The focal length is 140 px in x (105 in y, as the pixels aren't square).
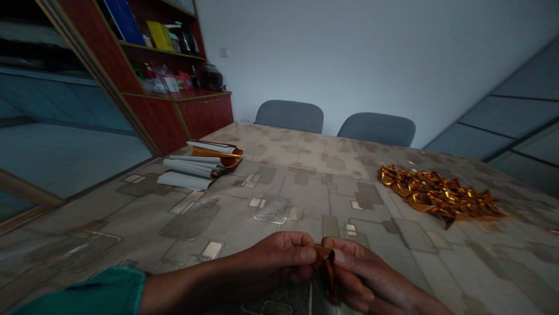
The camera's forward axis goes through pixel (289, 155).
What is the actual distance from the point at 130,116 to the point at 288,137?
1.34 meters

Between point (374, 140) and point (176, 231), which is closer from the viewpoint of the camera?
point (176, 231)

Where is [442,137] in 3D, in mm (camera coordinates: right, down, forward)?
(1667, -267, 1500)

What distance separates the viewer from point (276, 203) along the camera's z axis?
1.035 feet

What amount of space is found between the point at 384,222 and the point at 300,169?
264 mm

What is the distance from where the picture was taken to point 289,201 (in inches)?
12.80

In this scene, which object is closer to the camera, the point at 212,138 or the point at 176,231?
the point at 176,231

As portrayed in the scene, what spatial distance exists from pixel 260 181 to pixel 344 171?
280 millimetres

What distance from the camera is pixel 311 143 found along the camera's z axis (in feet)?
2.08

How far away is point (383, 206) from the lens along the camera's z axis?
1.140 ft

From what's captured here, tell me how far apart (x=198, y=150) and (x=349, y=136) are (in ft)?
2.40

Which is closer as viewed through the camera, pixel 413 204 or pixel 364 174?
pixel 413 204

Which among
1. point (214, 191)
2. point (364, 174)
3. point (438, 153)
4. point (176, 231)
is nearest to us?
point (176, 231)

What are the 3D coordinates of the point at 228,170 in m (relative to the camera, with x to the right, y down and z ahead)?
(-0.178, 0.058, 0.397)

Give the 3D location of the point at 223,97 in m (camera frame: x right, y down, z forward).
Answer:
(-0.734, -0.841, 1.507)

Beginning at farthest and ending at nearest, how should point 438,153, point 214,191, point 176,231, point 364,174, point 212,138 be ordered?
1. point 438,153
2. point 212,138
3. point 364,174
4. point 214,191
5. point 176,231

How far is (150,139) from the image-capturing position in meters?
1.21

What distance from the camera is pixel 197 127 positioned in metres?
1.24

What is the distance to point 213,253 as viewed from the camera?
217 mm

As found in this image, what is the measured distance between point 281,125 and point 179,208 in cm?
65.4

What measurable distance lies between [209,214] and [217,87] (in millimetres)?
1691

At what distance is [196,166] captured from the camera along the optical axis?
316 mm

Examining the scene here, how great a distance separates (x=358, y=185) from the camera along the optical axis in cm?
40.8
